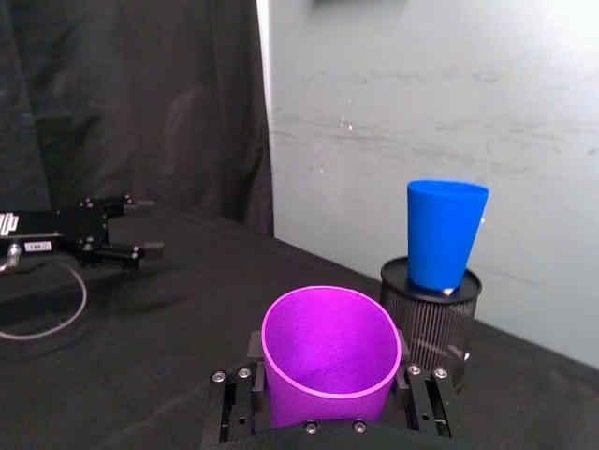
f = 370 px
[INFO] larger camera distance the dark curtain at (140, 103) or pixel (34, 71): The dark curtain at (140, 103)
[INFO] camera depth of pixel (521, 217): 62 cm
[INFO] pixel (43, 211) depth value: 37 cm
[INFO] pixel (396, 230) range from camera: 81 cm
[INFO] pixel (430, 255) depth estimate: 29 cm
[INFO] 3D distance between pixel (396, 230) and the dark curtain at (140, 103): 64 cm
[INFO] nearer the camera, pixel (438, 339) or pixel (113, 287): Pixel (438, 339)
